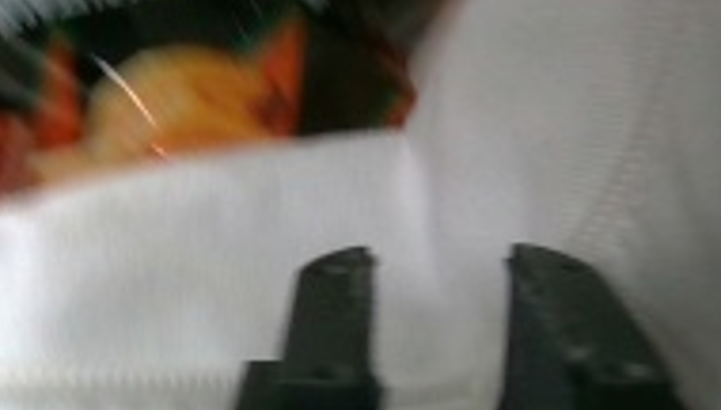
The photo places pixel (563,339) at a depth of 8.0 cm.
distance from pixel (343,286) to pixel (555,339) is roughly 2.7 cm
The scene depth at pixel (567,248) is 10.4 cm.
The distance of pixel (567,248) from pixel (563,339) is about 2.5 cm.
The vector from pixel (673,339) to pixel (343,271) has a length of 4.2 cm.
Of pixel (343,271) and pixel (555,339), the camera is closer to pixel (555,339).
